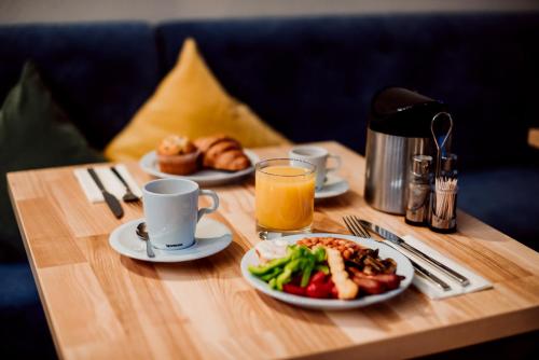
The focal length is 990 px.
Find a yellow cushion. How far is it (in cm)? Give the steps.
Position in the image: (189, 112)
Opposite edges: (107, 147), (245, 106)
Apparent span = sqrt((245 - 107)^2 + (147 - 106)^2) = 144 px
Physical span ≈ 30.3 cm
Depth = focal length * physical span / apparent span = 990 * 30.3 / 144 = 208.3 cm
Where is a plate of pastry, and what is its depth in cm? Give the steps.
Position in the image: (201, 160)
Opposite edges: (140, 158), (259, 160)
Apparent span = sqrt((259 - 140)^2 + (160 - 158)^2) = 119 px
Physical span ≈ 19.1 cm
Depth = focal length * physical span / apparent span = 990 * 19.1 / 119 = 158.9 cm
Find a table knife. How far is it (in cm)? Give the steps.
Position in the image: (416, 252)
Opposite edges: (360, 220), (469, 284)
Apparent span = sqrt((469 - 360)^2 + (284 - 220)^2) = 126 px
Physical span ≈ 16.8 cm
Depth = focal length * physical span / apparent span = 990 * 16.8 / 126 = 132.0 cm
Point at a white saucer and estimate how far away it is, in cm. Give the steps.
Position in the image: (198, 250)
Opposite edges: (110, 245), (231, 240)
Apparent span = sqrt((231 - 110)^2 + (245 - 240)^2) = 121 px
Physical span ≈ 15.8 cm
Depth = focal length * physical span / apparent span = 990 * 15.8 / 121 = 129.3 cm
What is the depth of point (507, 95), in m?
2.458
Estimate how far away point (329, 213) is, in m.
1.443
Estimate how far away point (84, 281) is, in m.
1.212
